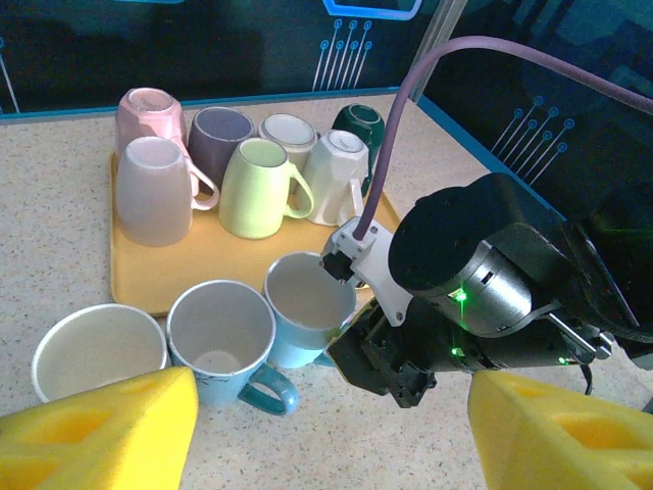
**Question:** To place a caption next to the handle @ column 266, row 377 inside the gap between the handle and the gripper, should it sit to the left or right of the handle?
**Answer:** Right

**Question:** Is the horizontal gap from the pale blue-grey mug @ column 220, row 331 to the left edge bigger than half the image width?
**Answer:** No

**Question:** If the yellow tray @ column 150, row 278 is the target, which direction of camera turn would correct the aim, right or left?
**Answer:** Left

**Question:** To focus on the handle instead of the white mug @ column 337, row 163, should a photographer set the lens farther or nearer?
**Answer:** Nearer

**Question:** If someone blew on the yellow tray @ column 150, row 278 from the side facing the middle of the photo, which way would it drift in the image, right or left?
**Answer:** Left

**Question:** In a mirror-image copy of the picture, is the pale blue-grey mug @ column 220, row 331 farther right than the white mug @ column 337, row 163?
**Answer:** Yes

